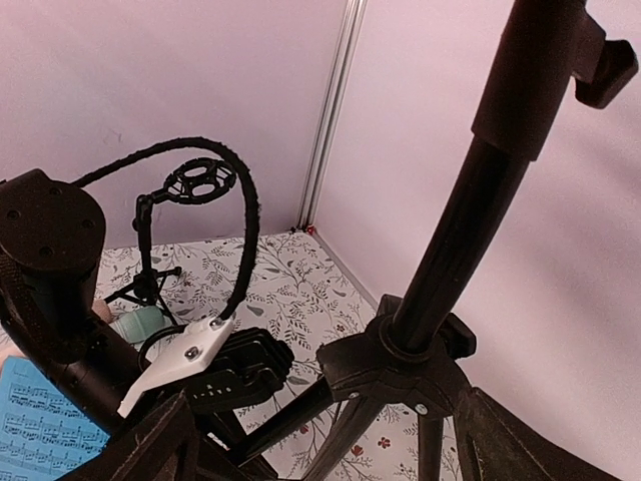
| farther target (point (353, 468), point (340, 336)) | point (340, 336) |
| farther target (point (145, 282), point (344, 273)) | point (344, 273) |
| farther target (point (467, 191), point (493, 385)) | point (493, 385) |
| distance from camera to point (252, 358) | 132 mm |
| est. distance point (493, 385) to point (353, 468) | 238 mm |
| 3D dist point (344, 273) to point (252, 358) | 576 mm |
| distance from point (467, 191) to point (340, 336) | 472 mm |
